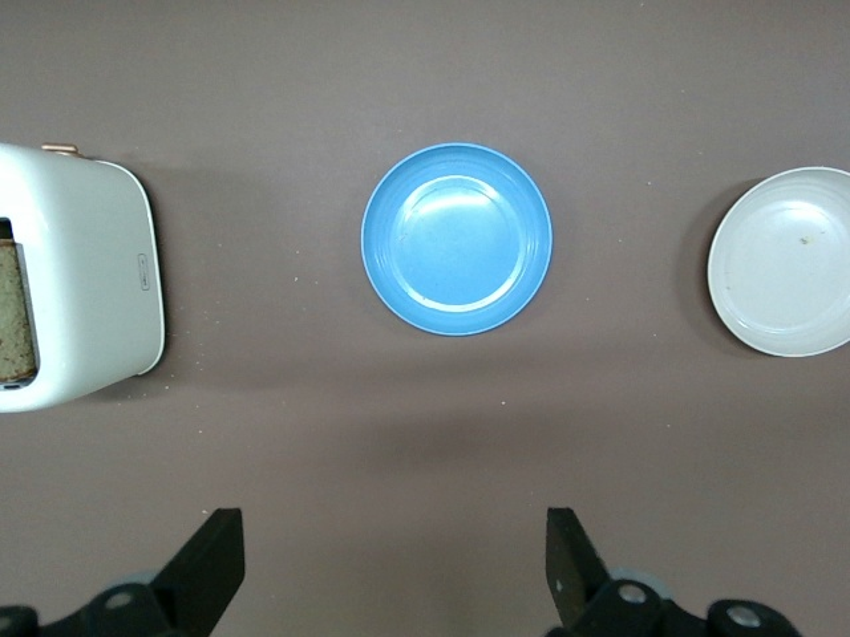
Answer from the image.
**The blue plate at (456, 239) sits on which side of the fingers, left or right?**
Right

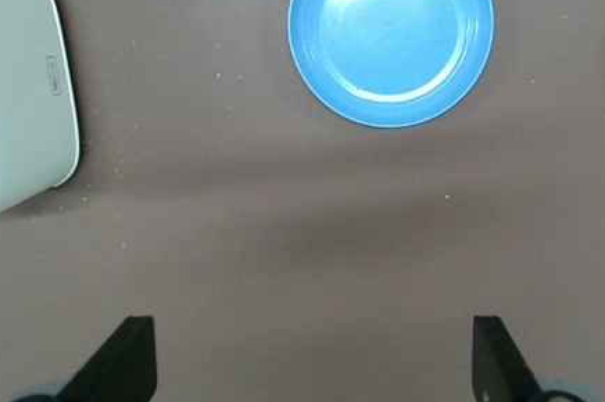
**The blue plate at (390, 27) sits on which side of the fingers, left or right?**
Right

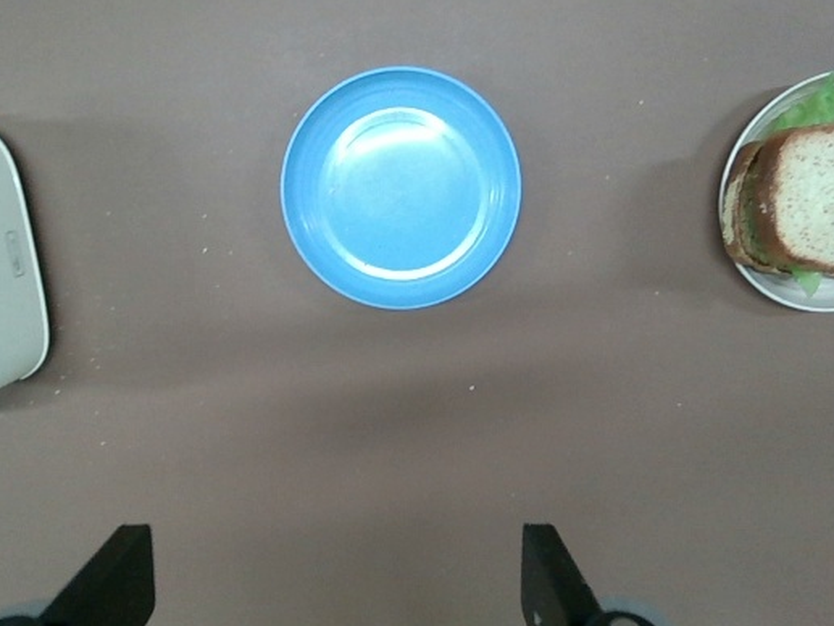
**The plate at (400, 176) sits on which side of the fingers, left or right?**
Right

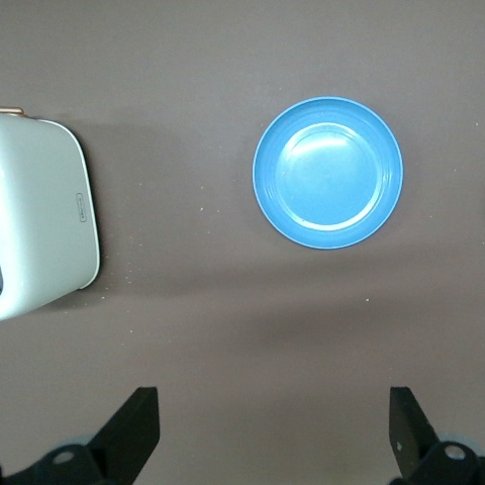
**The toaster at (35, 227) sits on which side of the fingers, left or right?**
Left

